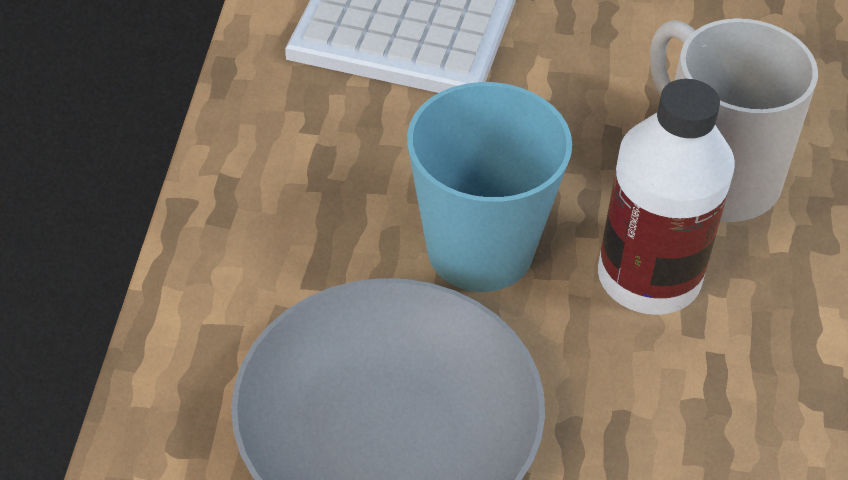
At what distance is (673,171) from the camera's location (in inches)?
28.95

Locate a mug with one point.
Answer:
[749, 81]

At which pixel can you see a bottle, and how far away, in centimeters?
(666, 202), 74.2 centimeters

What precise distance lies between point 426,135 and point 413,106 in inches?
4.91

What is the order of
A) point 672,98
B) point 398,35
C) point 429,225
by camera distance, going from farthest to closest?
point 398,35 > point 429,225 > point 672,98

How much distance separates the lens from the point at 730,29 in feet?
2.760

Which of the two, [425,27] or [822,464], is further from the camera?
[425,27]

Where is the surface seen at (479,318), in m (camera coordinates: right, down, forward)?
(0.030, 0.043, 0.778)

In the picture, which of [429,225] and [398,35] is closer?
[429,225]

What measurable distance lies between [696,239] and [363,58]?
0.268 meters

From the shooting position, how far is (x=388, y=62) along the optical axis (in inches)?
36.30

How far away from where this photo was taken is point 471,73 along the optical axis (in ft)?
3.009

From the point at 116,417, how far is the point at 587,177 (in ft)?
1.044

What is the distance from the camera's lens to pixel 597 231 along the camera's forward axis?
2.800ft

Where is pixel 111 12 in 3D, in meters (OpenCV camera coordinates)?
(-0.446, -0.325, 2.050)

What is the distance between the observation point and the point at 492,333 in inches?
30.46

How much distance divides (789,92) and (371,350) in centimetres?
29.4

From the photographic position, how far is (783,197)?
2.868 ft

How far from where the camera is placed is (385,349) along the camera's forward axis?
0.787 meters
